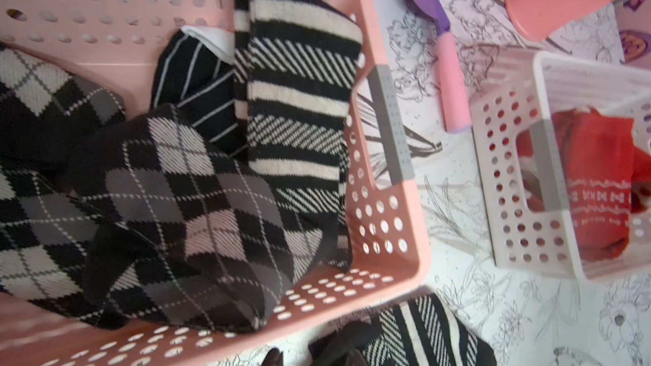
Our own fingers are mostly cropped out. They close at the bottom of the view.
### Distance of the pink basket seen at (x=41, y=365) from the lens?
Approximately 14.9 cm.

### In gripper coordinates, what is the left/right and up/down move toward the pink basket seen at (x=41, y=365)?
You'd move 15.8 cm left and 5.1 cm down.

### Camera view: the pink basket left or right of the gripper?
Hmm, left.

